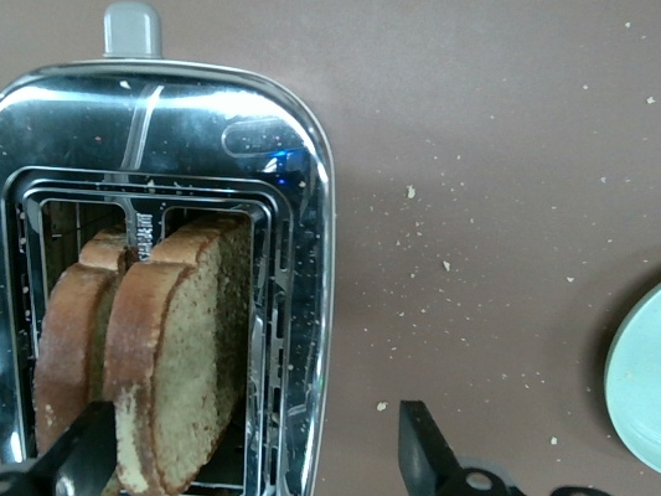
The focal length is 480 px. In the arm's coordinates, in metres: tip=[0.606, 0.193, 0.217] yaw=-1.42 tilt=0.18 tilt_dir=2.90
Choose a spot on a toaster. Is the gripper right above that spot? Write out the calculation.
Toaster: pixel (132, 138)
Going straight down, the gripper lands at: (271, 351)
Offset right in the image: about -0.050 m
Offset up in the image: about 0.091 m
Image right, in the arm's axes = (cos(yaw), sin(yaw)) = (cos(-1.42), sin(-1.42)) = (0.150, -0.989)
Image up, in the arm's axes = (-sin(yaw), cos(yaw)) = (0.989, 0.150)
Move = offset right * image right + offset up * image up = -0.050 * (0.150, -0.989) + 0.091 * (0.989, 0.150) = (0.082, 0.063) m
New position = tip + move = (0.606, 0.193) + (0.082, 0.063) = (0.688, 0.256) m
Distance to move = sqrt(0.082^2 + 0.063^2) = 0.103 m
Lined up (within 0.02 m)? 0.103 >= 0.02, so no
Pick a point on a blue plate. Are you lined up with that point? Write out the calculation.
Blue plate: pixel (645, 360)
Going straight down, the gripper lands at: (271, 351)
Offset right in the image: about 0.276 m
Offset up in the image: about -0.100 m
Image right, in the arm's axes = (cos(yaw), sin(yaw)) = (cos(-1.42), sin(-1.42)) = (0.150, -0.989)
Image up, in the arm's axes = (-sin(yaw), cos(yaw)) = (0.989, 0.150)
Move = offset right * image right + offset up * image up = 0.276 * (0.150, -0.989) + (-0.100) * (0.989, 0.150) = (-0.058, -0.288) m
New position = tip + move = (0.606, 0.193) + (-0.058, -0.288) = (0.548, -0.095) m
Distance to move = sqrt((-0.058)^2 + (-0.288)^2) = 0.294 m
Lined up (within 0.02 m)? 0.294 >= 0.02, so no
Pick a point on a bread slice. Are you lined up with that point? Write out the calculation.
Bread slice: pixel (179, 324)
Going straight down, the gripper lands at: (271, 351)
Offset right in the image: about -0.030 m
Offset up in the image: about 0.025 m
Image right, in the arm's axes = (cos(yaw), sin(yaw)) = (cos(-1.42), sin(-1.42)) = (0.150, -0.989)
Image up, in the arm's axes = (-sin(yaw), cos(yaw)) = (0.989, 0.150)
Move = offset right * image right + offset up * image up = -0.030 * (0.150, -0.989) + 0.025 * (0.989, 0.150) = (0.020, 0.033) m
New position = tip + move = (0.606, 0.193) + (0.020, 0.033) = (0.626, 0.226) m
Distance to move = sqrt(0.020^2 + 0.033^2) = 0.039 m
Lined up (within 0.02 m)? 0.039 >= 0.02, so no
